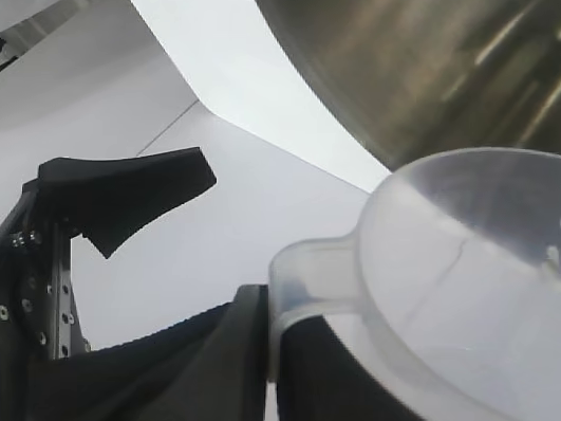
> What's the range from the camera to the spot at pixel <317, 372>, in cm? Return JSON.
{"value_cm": 8.2}
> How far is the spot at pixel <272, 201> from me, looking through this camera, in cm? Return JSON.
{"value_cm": 58.0}
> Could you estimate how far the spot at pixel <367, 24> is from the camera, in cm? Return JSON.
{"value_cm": 20.6}
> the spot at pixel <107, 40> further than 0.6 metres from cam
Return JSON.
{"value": true}
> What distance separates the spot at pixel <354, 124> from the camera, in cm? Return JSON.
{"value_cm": 20.8}
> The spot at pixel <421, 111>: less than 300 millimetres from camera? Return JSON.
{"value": true}
